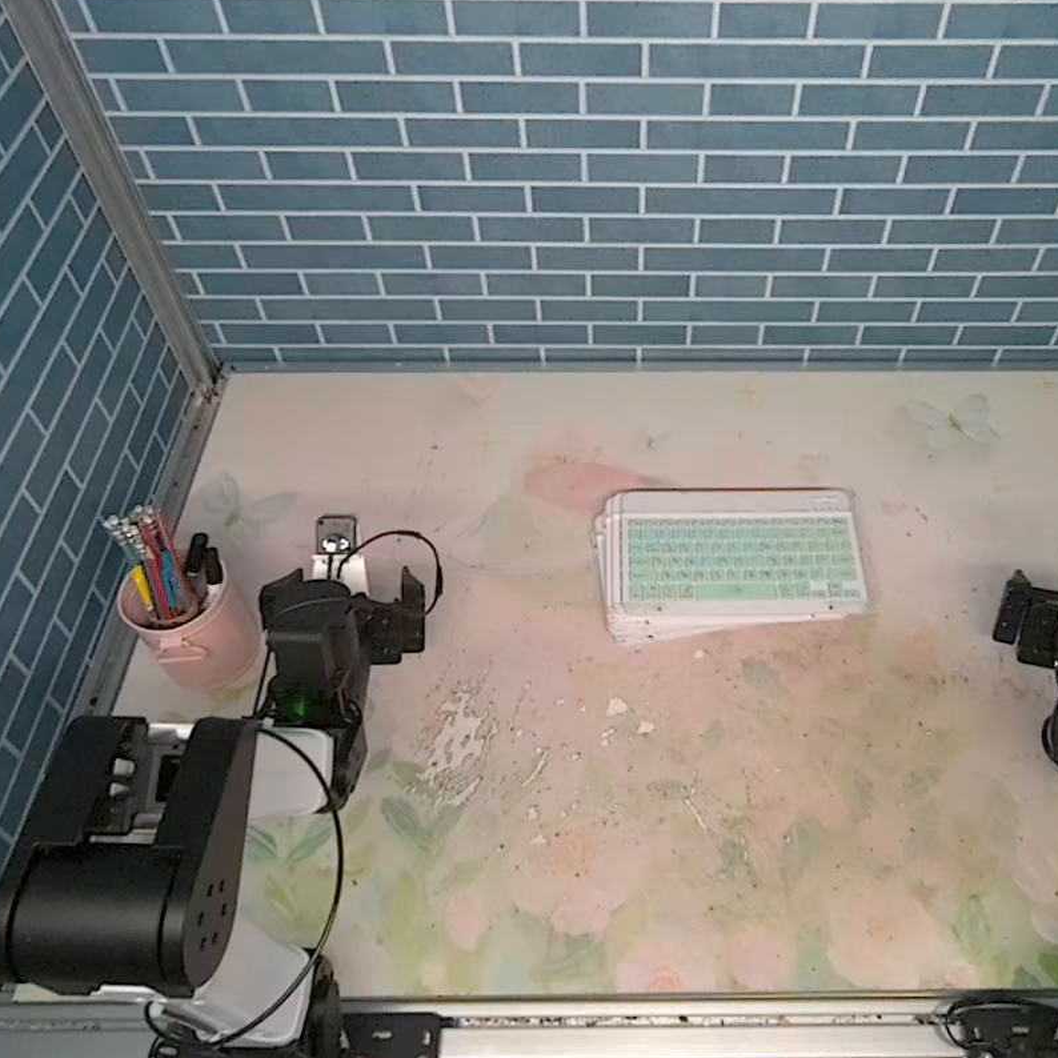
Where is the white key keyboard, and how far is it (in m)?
(626, 629), 0.986 m
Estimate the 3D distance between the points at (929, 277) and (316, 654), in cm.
82.3
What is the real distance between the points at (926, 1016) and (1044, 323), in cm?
81.1
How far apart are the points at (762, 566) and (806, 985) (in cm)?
38.2
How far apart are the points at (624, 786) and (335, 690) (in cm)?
30.0
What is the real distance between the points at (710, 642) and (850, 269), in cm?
47.5
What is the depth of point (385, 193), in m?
1.07
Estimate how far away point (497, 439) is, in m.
1.17
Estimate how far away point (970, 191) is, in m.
1.07
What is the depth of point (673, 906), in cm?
83.4
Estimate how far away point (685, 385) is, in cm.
122.7
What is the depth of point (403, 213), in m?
1.09
